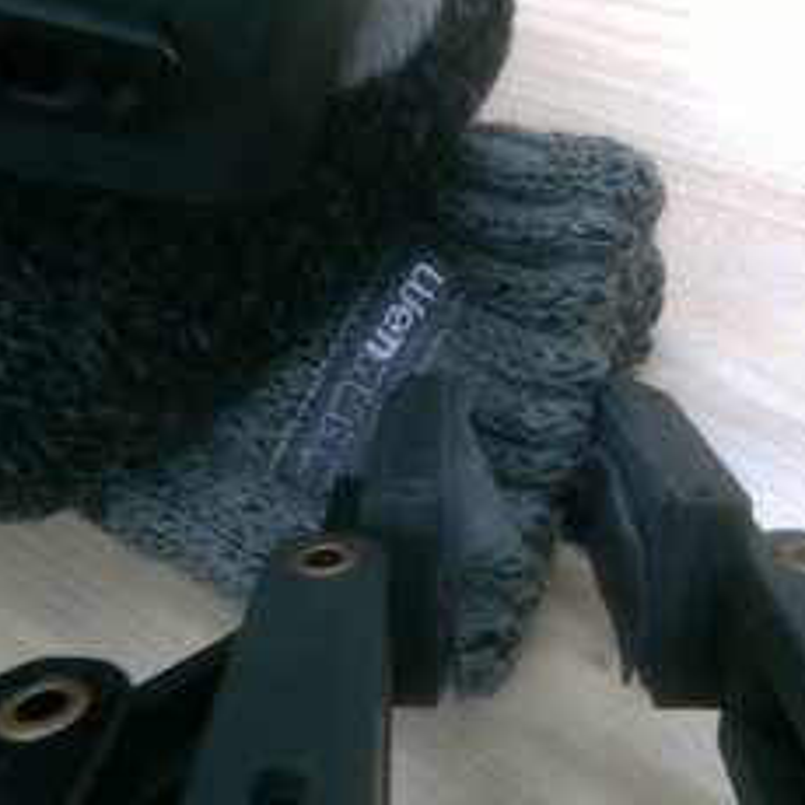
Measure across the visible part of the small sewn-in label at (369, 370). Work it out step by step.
Actual size ≈ 3.6 cm
Opposite edges: (300, 486), (437, 258)
Apparent size = √((437 - 300)² + (486 - 258)²) = 266 px
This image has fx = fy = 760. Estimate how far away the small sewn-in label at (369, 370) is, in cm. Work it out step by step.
Depth = focal length · actual size / apparent size = 760 · 3.6 / 266 = 10.3 cm
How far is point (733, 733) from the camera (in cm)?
6.8
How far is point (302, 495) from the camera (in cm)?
9.9
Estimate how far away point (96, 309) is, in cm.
9.4
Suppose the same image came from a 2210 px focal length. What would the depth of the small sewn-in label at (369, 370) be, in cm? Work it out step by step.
Depth = focal length · actual size / apparent size = 2210 · 3.6 / 266 = 29.9 cm
